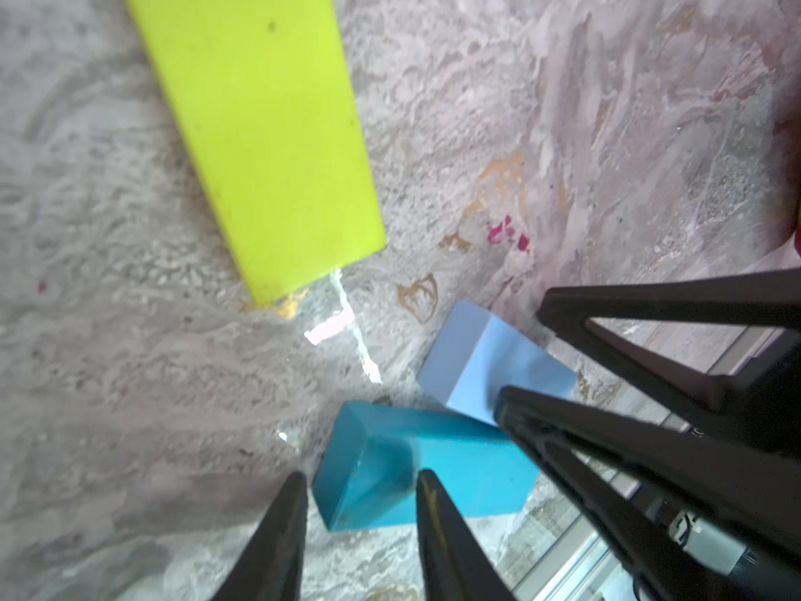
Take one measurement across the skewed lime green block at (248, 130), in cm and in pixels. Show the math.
True size ≈ 3.0 cm
Edges: (190, 154), (351, 88)
Apparent size = √((351 − 190)² + (154 − 88)²) = 174 px
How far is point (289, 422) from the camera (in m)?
0.09
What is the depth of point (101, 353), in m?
0.07
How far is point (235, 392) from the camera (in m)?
0.08
